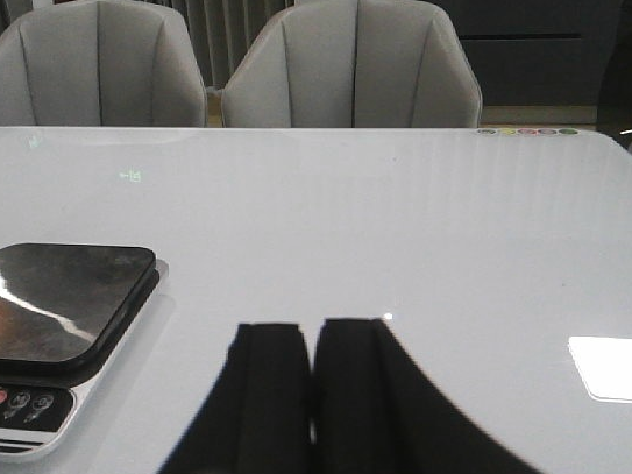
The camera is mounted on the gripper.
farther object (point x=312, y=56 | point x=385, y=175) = point x=312, y=56
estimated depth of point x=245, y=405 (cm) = 9.2
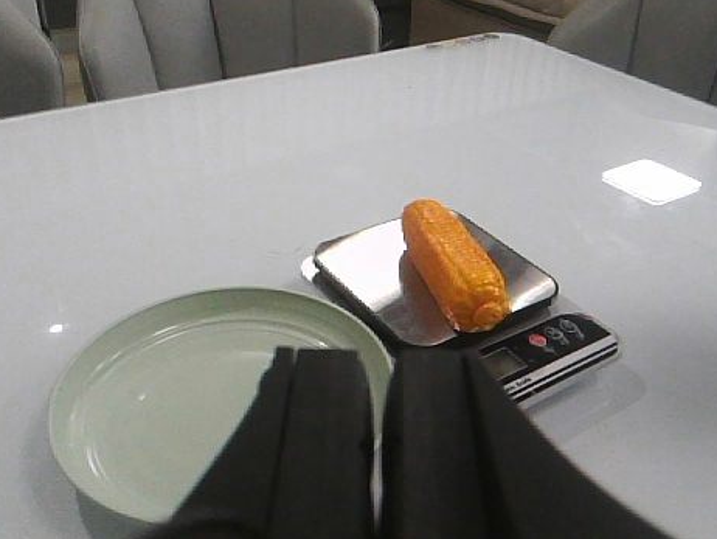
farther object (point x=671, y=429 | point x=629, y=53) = point x=629, y=53
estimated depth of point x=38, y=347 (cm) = 52.6
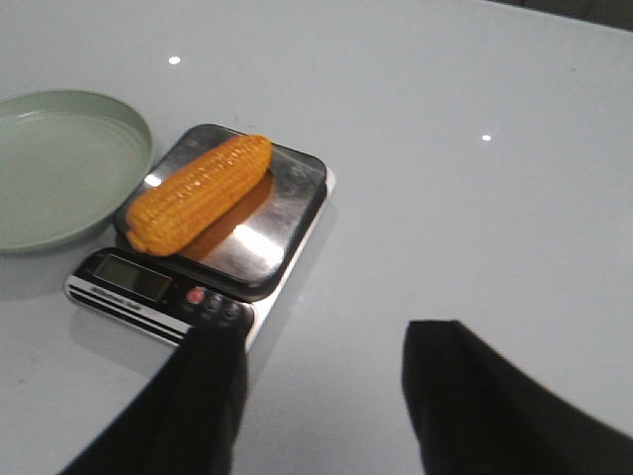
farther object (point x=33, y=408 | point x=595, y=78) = point x=595, y=78
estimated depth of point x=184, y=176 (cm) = 35.4
